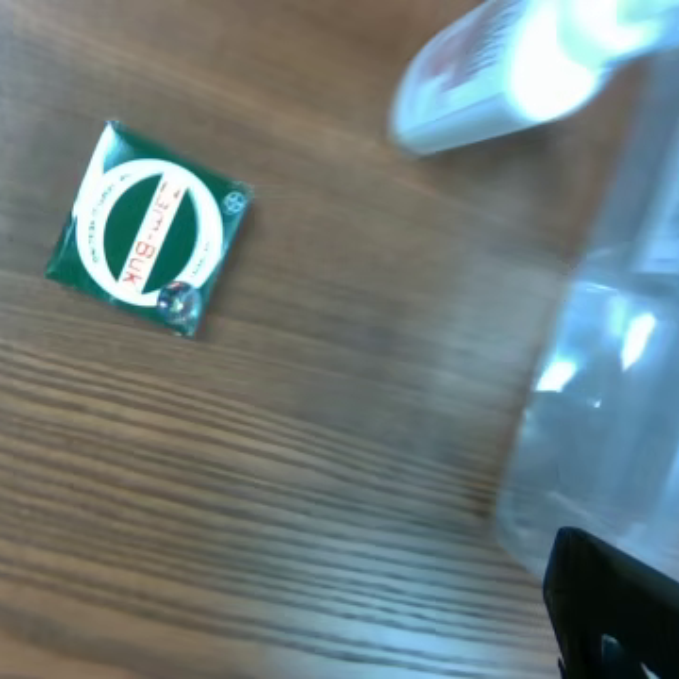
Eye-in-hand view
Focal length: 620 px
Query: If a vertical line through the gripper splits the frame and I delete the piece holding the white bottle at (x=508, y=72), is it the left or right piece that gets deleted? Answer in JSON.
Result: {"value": "right"}
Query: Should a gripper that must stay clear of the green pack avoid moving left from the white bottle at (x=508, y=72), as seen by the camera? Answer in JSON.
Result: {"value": "yes"}
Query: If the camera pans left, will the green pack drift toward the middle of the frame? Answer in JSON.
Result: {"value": "yes"}
